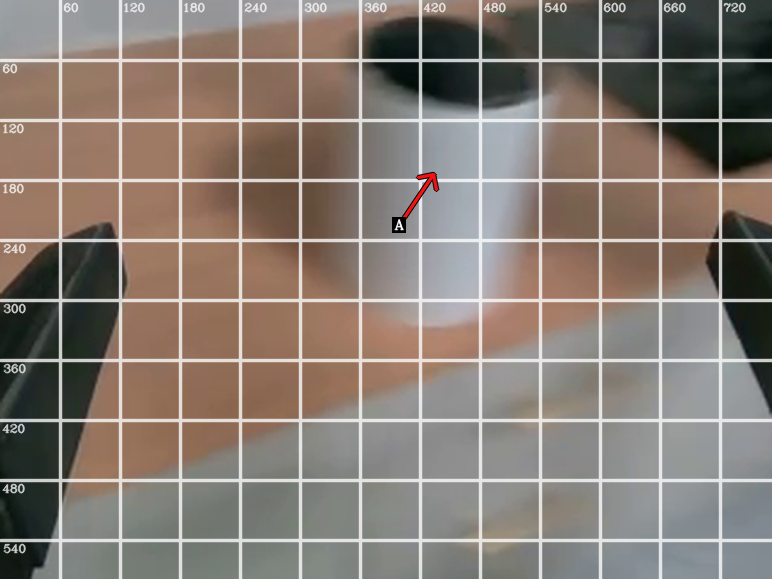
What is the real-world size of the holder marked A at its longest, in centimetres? The real-world length of the holder marked A comes to approximately 23.1 centimetres.
